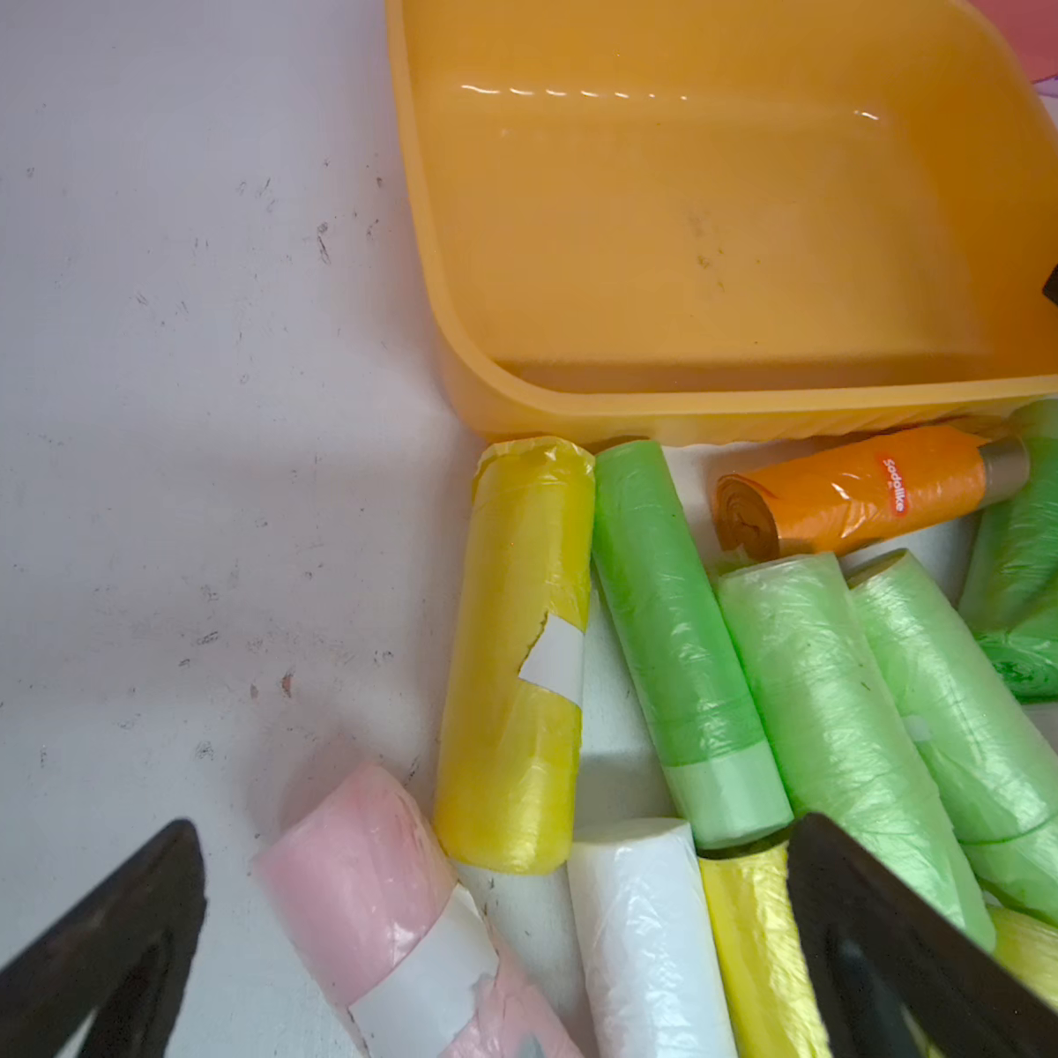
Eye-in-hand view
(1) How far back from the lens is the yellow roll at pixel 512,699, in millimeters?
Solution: The camera is 200 mm from the yellow roll at pixel 512,699.
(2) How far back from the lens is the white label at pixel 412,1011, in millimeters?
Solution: The camera is 166 mm from the white label at pixel 412,1011.
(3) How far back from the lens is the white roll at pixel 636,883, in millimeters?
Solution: The camera is 195 mm from the white roll at pixel 636,883.
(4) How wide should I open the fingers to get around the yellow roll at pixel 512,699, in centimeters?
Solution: Best guess: 4.6 cm.
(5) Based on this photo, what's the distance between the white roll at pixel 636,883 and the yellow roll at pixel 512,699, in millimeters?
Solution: 69 mm or so.
